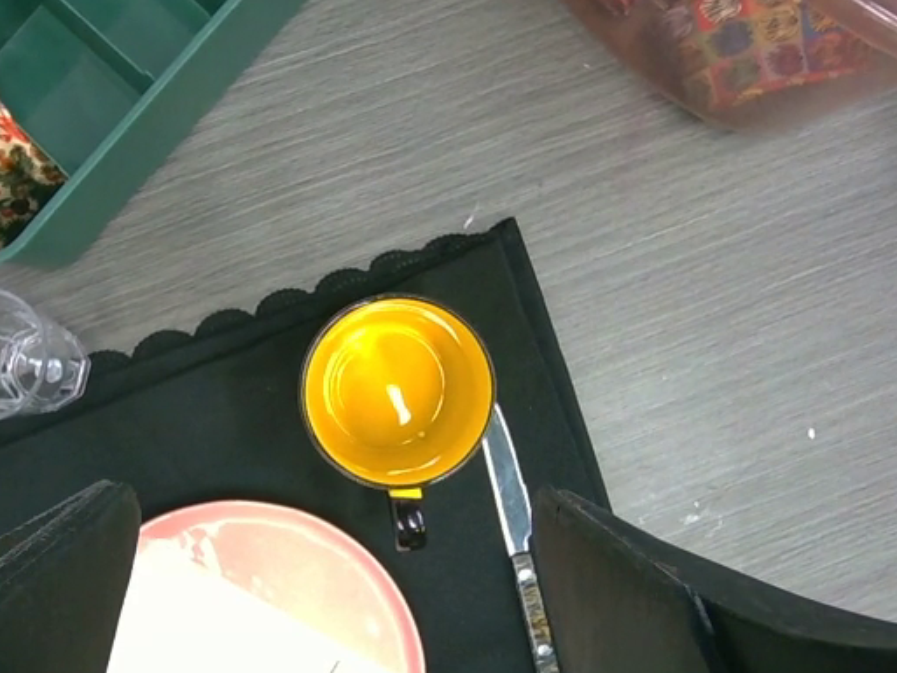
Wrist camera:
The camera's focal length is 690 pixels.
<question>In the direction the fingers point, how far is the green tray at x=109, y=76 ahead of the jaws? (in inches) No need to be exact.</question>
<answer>12 inches</answer>
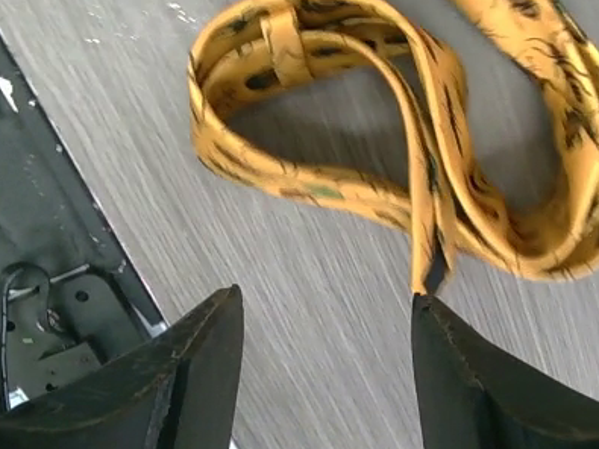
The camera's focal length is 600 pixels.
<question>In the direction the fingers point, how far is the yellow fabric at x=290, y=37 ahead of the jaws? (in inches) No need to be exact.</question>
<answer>5 inches</answer>
